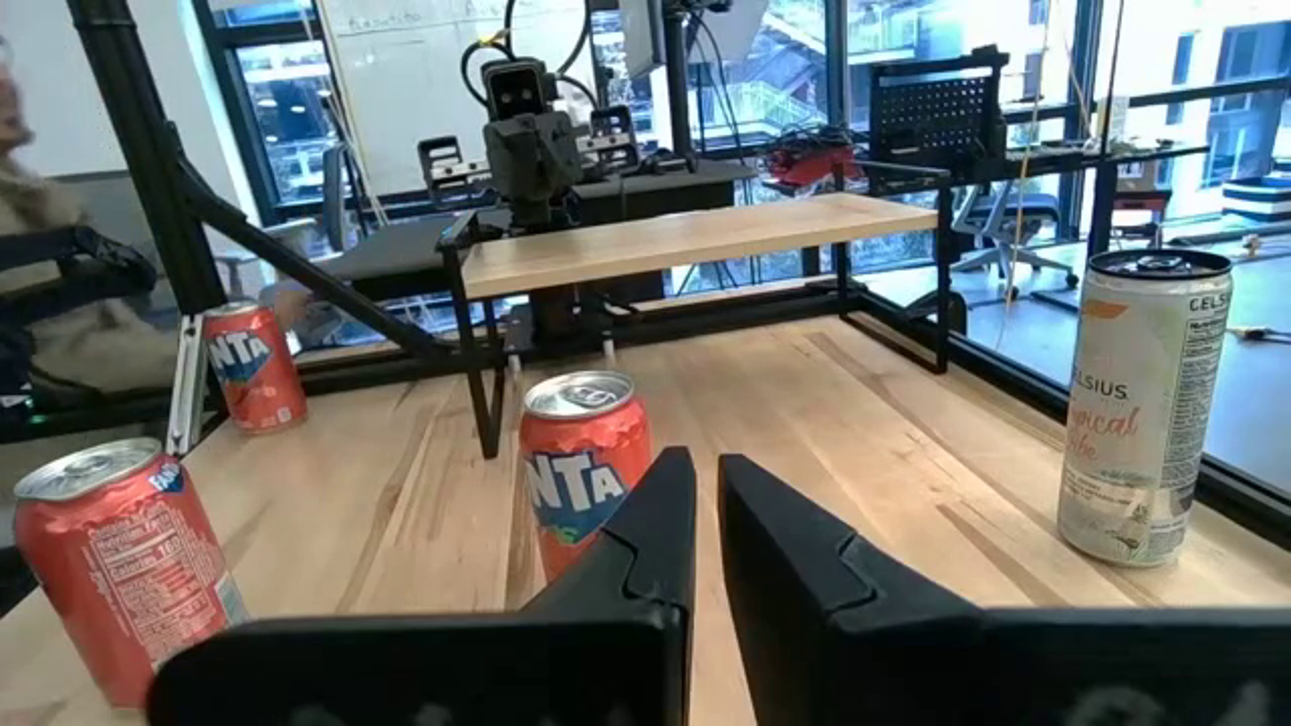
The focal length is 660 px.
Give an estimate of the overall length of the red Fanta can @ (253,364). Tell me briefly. The length of the red Fanta can @ (253,364) is about 12.6 cm.
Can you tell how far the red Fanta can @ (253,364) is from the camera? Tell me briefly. From the viewpoint of this photo, the red Fanta can @ (253,364) is 61.0 cm away.
